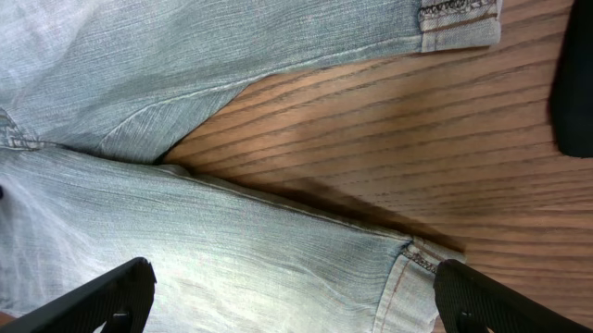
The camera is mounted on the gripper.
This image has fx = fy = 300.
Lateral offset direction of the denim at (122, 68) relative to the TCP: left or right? left
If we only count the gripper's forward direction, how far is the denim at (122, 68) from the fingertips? 0.147 m
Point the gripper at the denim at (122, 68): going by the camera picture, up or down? up
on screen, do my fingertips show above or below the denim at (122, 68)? below
